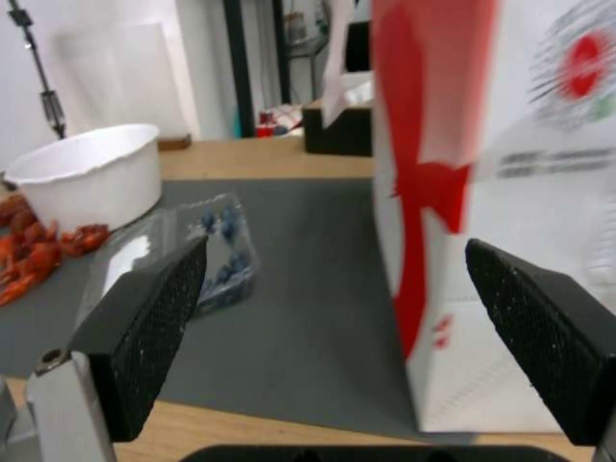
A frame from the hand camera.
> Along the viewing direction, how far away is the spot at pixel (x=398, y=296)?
26.3 cm.
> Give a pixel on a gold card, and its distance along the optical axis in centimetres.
I can't spot any gold card.
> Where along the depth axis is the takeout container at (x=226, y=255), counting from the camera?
41.3 cm.
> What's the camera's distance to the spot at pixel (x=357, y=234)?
43.6 cm.
